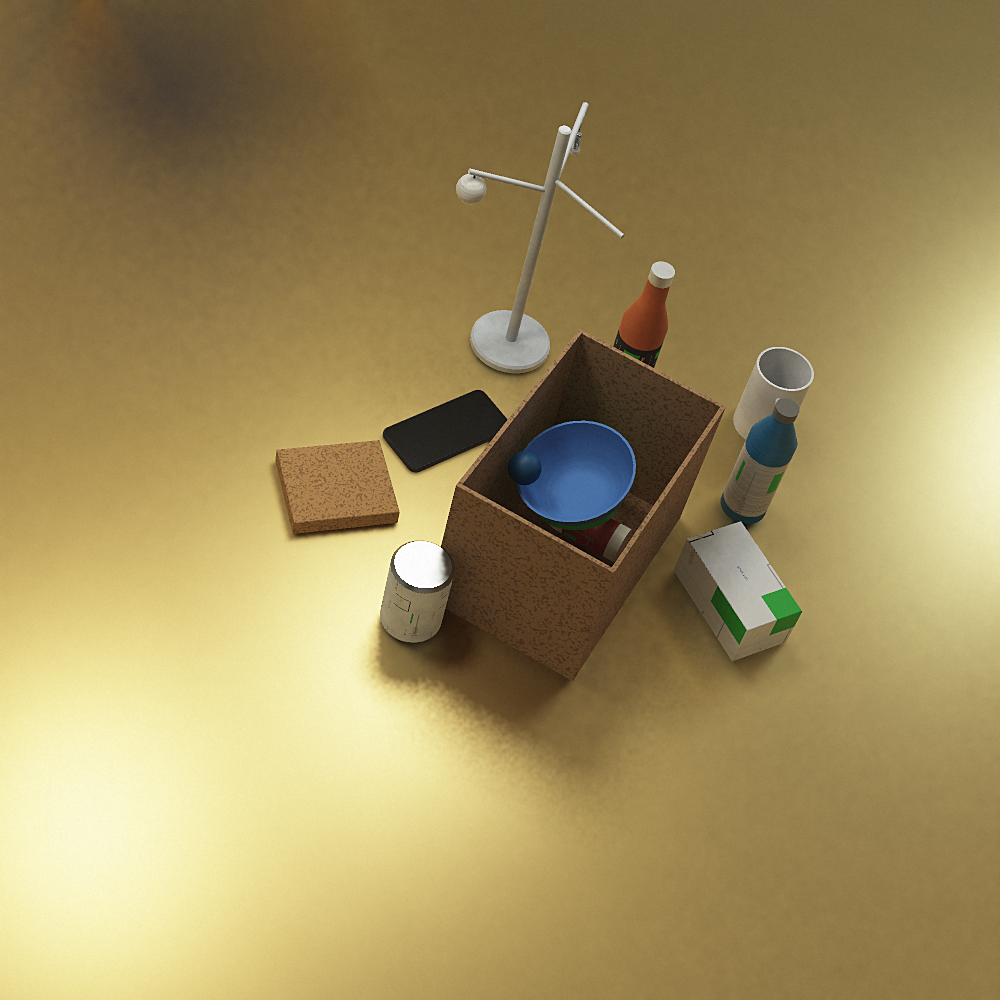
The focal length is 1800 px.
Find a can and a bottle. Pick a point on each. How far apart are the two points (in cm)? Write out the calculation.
Can: pixel (416, 591), depth: about 202.4 cm
Bottle: pixel (761, 464), depth: about 221.9 cm
Difference across the image: about 44.2 cm
Depth difference = 221.9 - 202.4 = 19.5 cm
Total distance = sqrt(difference across the image^2 + depth difference^2) = sqrt(44.2^2 + 19.5^2) = 48.3 cm
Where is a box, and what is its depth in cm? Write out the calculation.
Pixel: (737, 590)
Opposite edges: (701, 534), (773, 646)
Apparent span = sqrt((773 - 701)^2 + (646 - 534)^2) = 133 px
Actual span: about 16.1 cm
Distance from the camera = focal length * actual span / apparent span = 1800 * 16.1 / 133 = 217.9 cm
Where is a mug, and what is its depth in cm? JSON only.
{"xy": [772, 385], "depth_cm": 231.3}
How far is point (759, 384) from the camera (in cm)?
232.9
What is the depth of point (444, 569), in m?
2.045
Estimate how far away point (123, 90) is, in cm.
261.3
